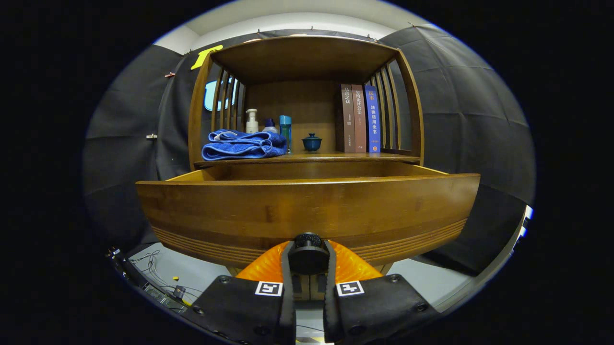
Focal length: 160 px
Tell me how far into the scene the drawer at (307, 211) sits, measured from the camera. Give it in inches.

5.8

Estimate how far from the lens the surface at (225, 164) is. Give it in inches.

11.8

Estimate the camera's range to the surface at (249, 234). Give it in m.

0.150

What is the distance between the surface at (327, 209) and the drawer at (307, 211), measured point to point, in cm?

1.9

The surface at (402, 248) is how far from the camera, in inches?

6.2

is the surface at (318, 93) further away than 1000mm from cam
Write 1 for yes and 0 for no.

0

